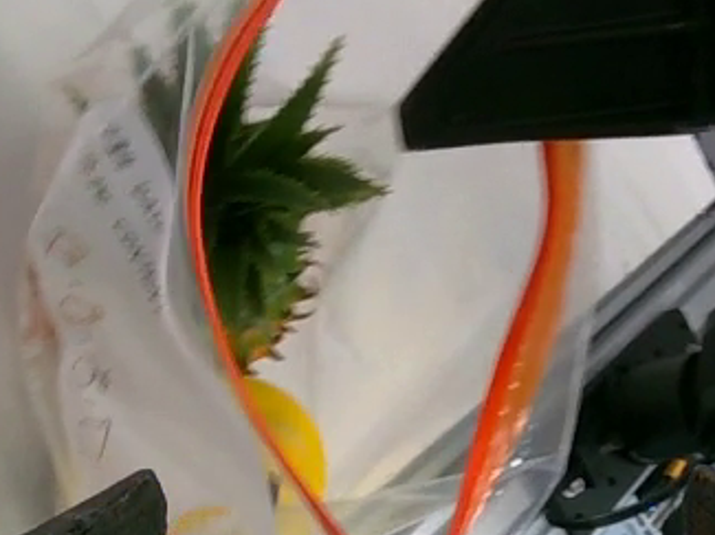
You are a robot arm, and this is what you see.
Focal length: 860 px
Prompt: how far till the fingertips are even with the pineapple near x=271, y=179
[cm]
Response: I'd say 12.8 cm.

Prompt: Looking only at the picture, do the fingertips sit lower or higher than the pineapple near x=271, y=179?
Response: The fingertips are lower in the picture.

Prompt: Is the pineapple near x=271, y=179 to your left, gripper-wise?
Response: Yep.

